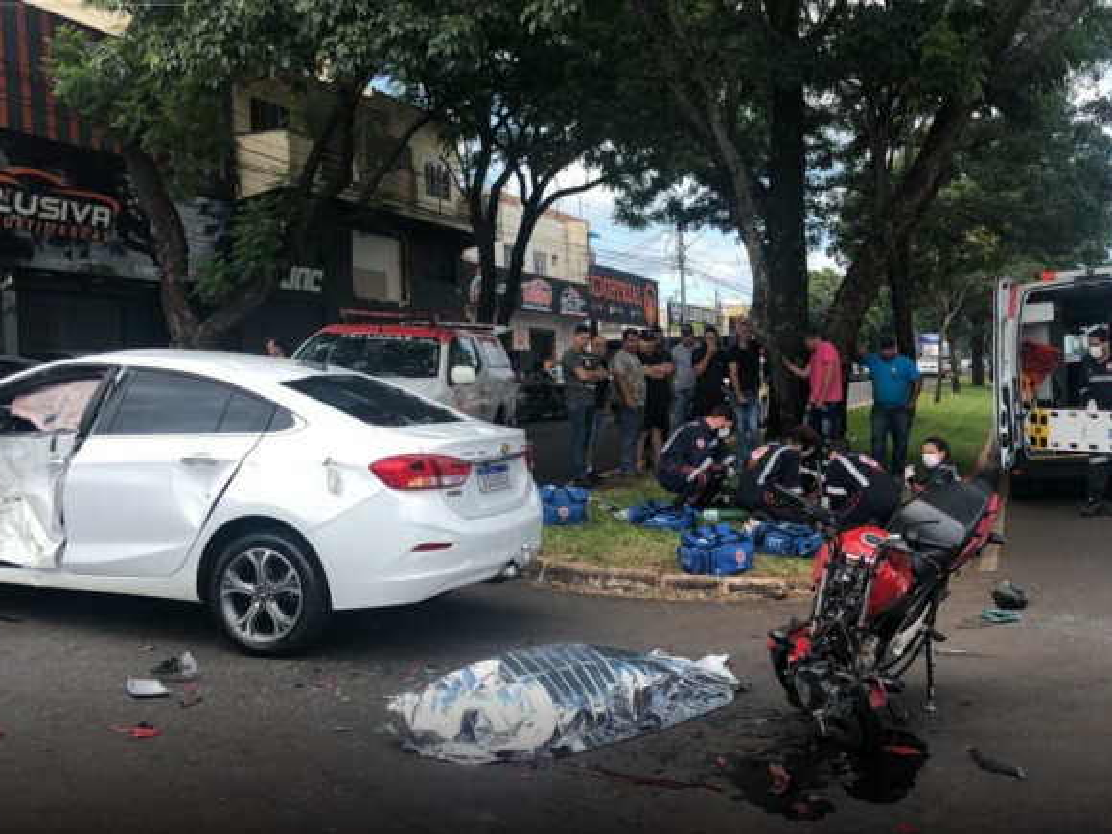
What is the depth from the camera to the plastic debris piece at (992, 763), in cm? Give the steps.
Edges: (967, 751), (1025, 778)
True size across the line of sight ≈ 25.3 cm
Size in the image = √((1025 − 967)² + (778 − 751)²) = 64 px
Focal length ≈ 1030 px
Distance = focal length × true size ÷ size in the image = 1030 × 25.3 ÷ 64 = 407.2 cm
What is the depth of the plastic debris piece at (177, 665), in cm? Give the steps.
Edges: (153, 676), (195, 658)
True size across the line of sight ≈ 22.8 cm
Size in the image = √((195 − 153)² + (676 − 658)²) = 46 px
Distance = focal length × true size ÷ size in the image = 1030 × 22.8 ÷ 46 = 510.5 cm
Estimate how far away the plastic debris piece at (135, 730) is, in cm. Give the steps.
Edges: (113, 731), (157, 727)
True size across the line of sight ≈ 18.6 cm
Size in the image = √((157 − 113)² + (731 − 727)²) = 44 px
Distance = focal length × true size ÷ size in the image = 1030 × 18.6 ÷ 44 = 435.4 cm
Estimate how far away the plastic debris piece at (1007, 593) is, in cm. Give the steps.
Edges: (990, 595), (1026, 595)
True size across the line of sight ≈ 23.0 cm
Size in the image = 1026 − 990 = 36 px
Distance = focal length × true size ÷ size in the image = 1030 × 23.0 ÷ 36 = 658.1 cm
